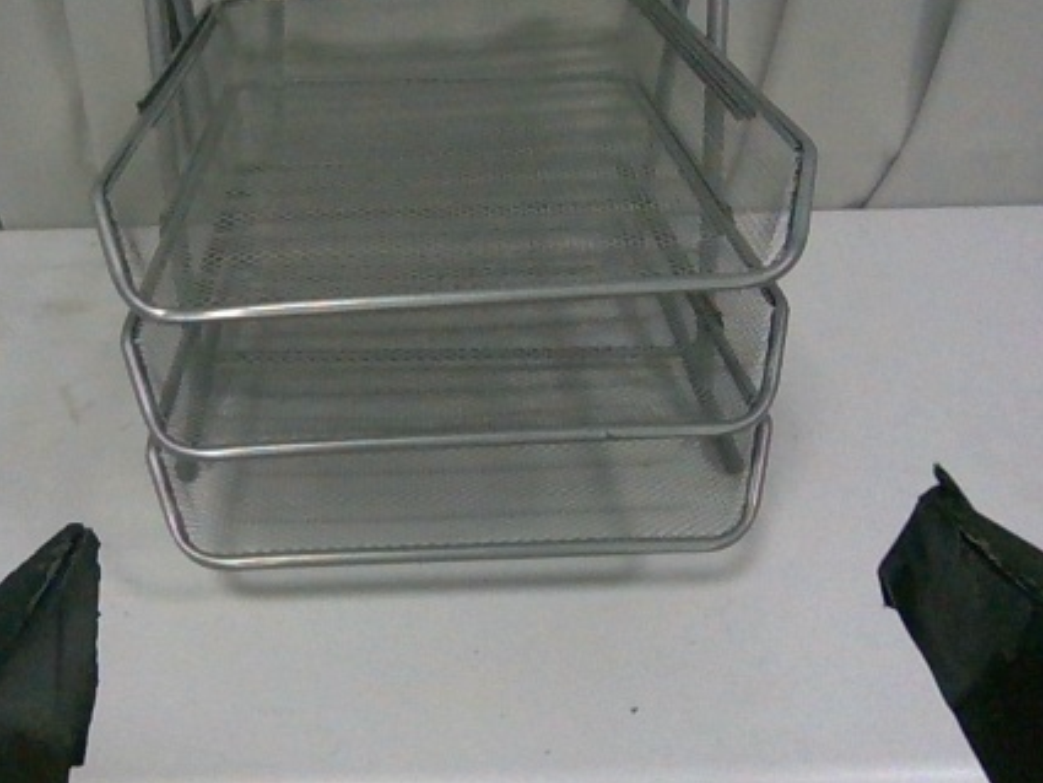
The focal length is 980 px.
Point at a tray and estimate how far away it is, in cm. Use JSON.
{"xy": [602, 150], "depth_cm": 69.0}
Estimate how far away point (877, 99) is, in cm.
69.5
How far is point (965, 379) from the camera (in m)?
0.57
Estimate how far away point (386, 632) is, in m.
0.42
